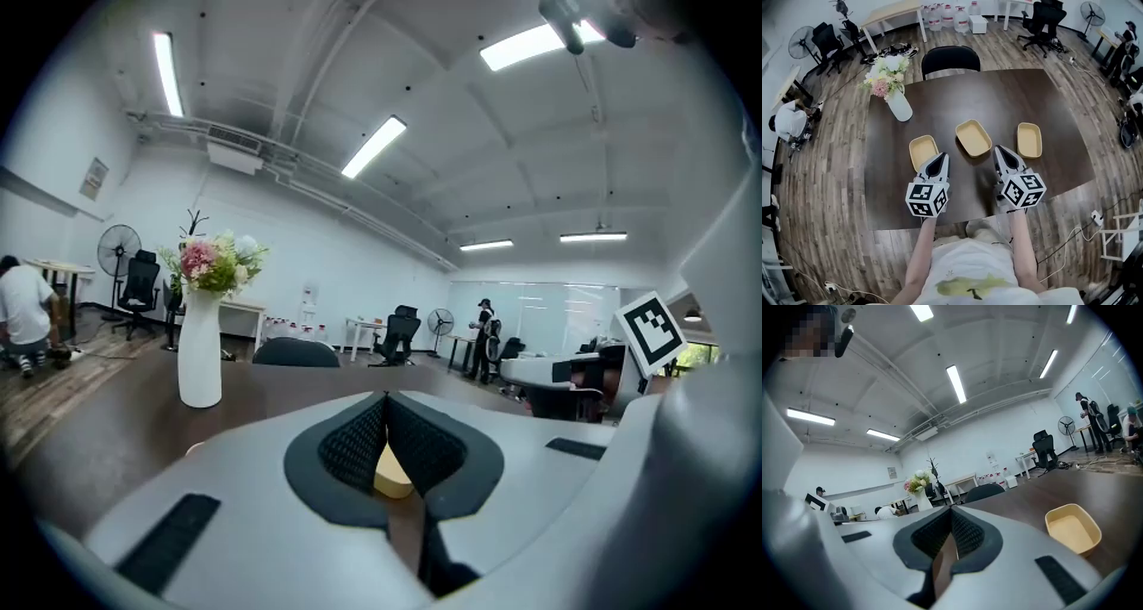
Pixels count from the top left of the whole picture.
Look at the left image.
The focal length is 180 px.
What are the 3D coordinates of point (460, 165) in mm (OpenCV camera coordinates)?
(1309, -2309, 2435)

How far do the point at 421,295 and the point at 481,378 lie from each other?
8.039ft

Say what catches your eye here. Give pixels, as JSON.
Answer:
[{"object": "vase", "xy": [199, 353]}]

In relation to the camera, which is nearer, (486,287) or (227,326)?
(227,326)

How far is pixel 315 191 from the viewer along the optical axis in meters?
2.505

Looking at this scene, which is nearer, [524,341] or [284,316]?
[284,316]

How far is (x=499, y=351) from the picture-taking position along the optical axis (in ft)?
12.140

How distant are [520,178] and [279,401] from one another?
4.002 meters

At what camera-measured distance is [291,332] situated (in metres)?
2.604

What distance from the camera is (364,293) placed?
3694mm

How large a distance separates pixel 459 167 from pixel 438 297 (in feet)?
11.095

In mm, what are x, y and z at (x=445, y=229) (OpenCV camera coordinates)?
(1657, -1942, 4415)

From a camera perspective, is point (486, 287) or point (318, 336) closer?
point (318, 336)

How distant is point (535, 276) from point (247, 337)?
594.9 centimetres

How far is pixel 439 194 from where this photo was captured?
3.321 m

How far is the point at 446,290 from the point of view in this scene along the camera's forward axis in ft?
17.362

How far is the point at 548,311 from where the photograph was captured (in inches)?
120.03

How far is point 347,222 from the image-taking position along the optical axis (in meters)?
3.412
